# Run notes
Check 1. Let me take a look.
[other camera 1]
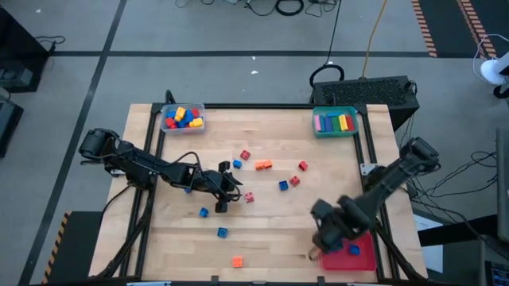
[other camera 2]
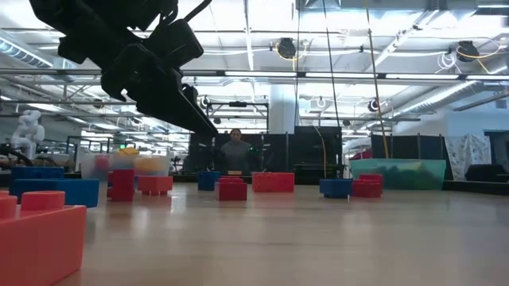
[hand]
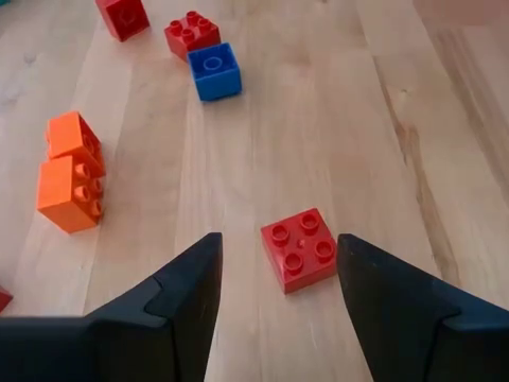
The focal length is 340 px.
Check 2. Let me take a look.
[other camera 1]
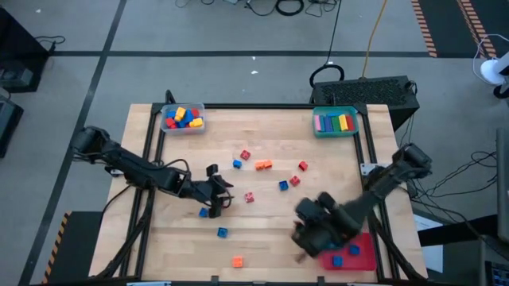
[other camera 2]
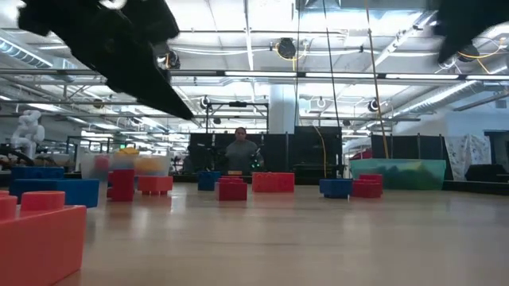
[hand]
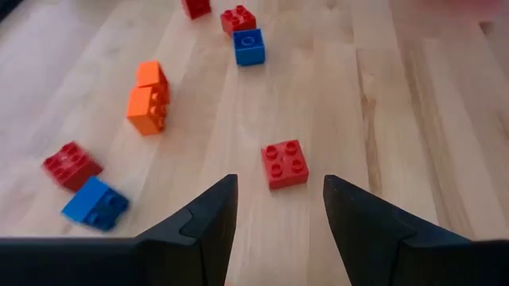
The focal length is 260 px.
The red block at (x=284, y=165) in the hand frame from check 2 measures 0.032 metres across.
